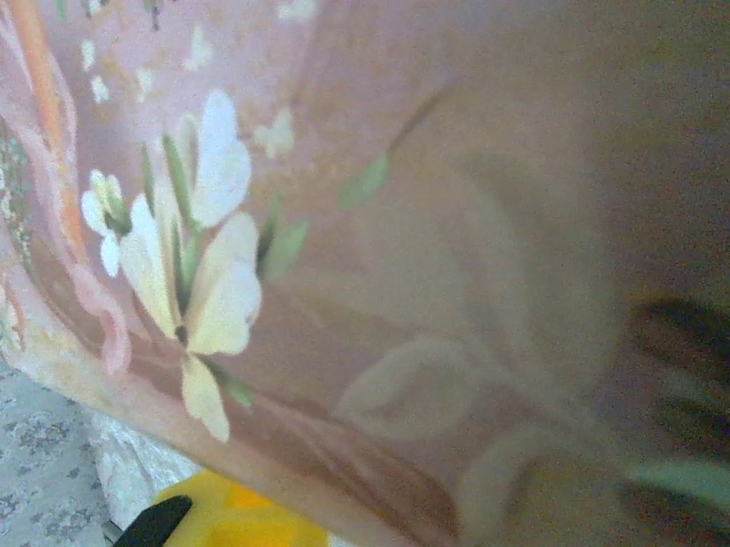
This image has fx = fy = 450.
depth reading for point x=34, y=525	51 cm
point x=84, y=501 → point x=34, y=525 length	5 cm
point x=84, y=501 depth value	54 cm
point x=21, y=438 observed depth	52 cm
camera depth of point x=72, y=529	53 cm
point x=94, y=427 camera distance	49 cm
